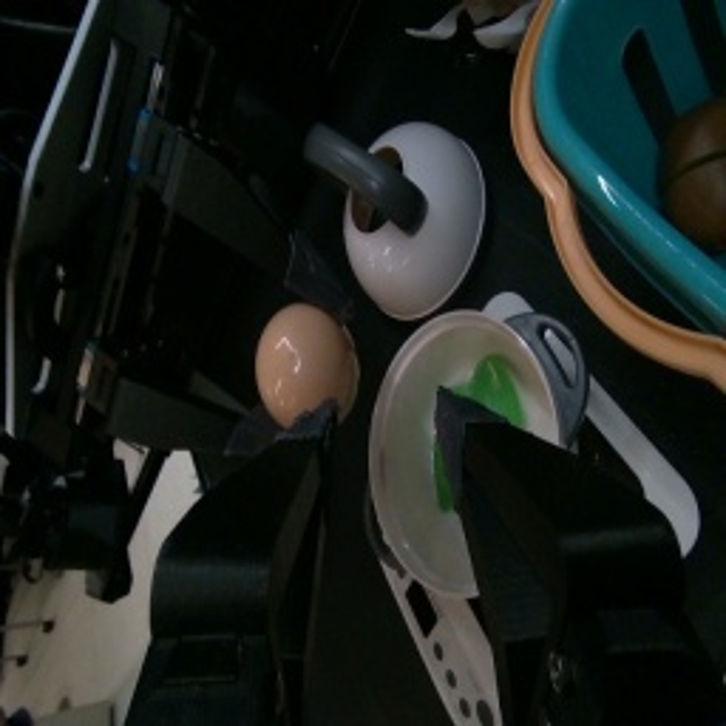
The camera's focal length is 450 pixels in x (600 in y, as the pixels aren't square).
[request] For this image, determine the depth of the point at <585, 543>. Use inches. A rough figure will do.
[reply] 3 inches
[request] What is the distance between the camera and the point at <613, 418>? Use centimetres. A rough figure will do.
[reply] 25 centimetres
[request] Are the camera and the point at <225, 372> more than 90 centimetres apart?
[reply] no
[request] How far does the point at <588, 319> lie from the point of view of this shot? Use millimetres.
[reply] 272 millimetres
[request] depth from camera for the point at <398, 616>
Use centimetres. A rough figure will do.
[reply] 33 centimetres
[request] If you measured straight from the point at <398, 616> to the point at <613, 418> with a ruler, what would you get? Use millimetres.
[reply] 182 millimetres
